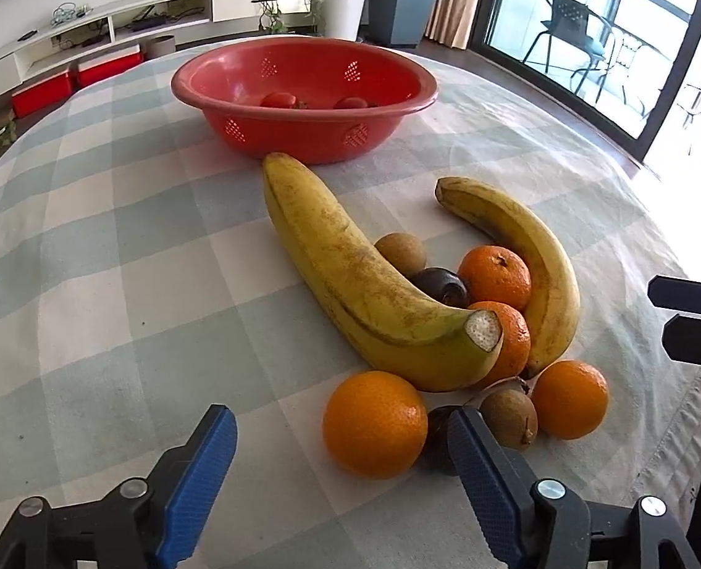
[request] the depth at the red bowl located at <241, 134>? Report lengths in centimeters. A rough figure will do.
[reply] 22 cm
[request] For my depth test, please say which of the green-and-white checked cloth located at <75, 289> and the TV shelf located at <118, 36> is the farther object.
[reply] the TV shelf
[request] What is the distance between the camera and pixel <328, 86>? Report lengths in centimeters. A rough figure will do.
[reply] 33 cm
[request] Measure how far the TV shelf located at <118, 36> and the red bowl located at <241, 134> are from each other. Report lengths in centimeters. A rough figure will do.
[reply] 191 cm
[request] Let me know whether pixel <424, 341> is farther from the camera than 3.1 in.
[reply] yep
